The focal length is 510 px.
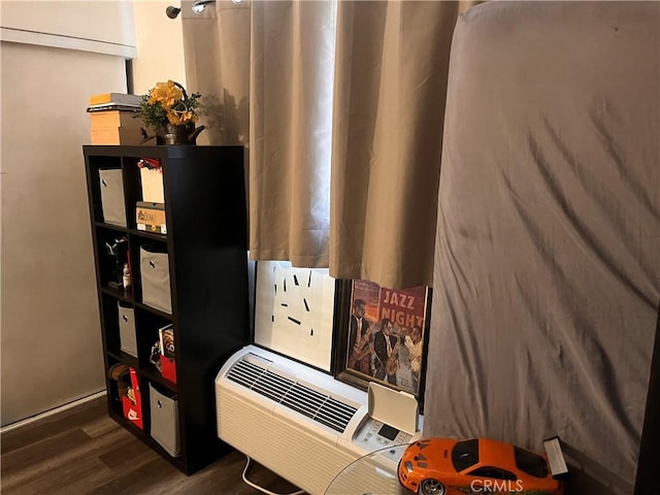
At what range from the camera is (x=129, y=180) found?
72.3 inches

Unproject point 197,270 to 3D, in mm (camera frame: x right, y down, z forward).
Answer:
(-461, 81, 1769)

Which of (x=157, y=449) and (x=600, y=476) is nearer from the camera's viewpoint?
(x=600, y=476)

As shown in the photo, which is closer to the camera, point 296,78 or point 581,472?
point 581,472

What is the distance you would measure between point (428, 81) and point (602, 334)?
700mm

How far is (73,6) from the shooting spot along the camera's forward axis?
2.03 meters

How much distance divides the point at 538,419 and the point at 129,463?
1.60 meters

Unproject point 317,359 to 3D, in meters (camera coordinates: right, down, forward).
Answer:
(-0.05, 0.40, 1.82)

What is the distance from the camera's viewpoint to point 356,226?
148cm

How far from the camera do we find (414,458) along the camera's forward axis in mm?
979

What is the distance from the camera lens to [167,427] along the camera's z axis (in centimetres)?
191

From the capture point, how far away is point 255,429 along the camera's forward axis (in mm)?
1784

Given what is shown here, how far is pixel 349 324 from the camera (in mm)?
1722

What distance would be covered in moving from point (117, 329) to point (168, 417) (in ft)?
1.63

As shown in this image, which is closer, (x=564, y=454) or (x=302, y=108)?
(x=564, y=454)

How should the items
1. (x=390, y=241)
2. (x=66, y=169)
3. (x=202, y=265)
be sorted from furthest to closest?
(x=66, y=169) > (x=202, y=265) > (x=390, y=241)

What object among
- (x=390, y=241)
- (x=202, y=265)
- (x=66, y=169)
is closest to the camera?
(x=390, y=241)

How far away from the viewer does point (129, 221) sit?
1.85 metres

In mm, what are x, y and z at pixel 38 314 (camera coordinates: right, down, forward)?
(-1259, 288, 2195)

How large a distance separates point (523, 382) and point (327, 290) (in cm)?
87

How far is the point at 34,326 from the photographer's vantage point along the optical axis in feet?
7.18

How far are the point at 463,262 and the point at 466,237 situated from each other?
52 mm

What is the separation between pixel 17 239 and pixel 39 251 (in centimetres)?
10
